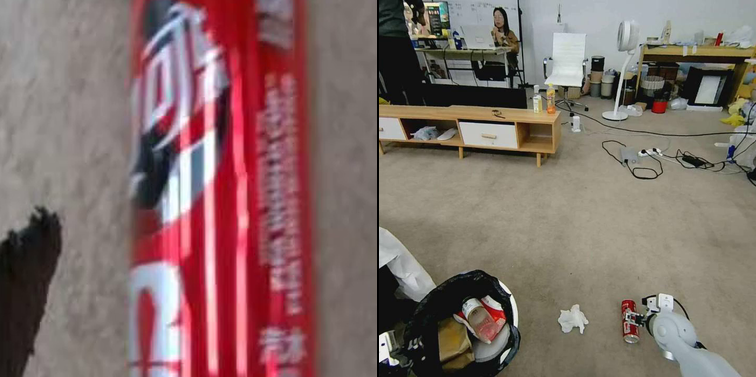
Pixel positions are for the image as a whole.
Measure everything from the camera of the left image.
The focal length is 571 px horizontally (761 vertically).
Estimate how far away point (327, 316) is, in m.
0.199
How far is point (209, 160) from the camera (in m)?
0.156
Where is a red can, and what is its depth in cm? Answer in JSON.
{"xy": [222, 178], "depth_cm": 15.6}
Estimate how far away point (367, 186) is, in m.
0.203
